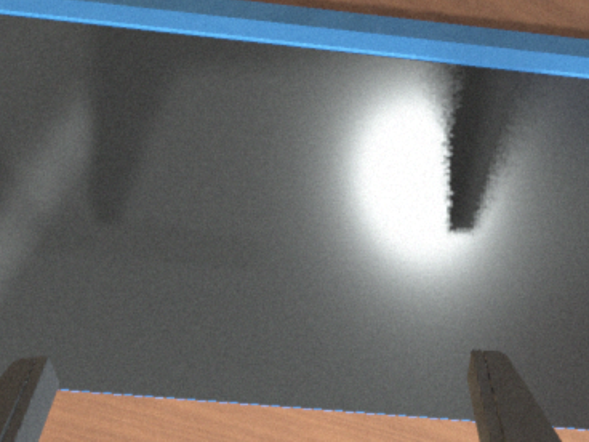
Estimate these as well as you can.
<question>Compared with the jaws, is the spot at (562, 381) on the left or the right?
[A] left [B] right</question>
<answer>[B]</answer>
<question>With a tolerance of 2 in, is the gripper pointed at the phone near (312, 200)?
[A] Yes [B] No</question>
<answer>[A]</answer>
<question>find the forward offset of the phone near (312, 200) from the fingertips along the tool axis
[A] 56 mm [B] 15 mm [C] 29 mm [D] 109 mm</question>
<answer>[B]</answer>
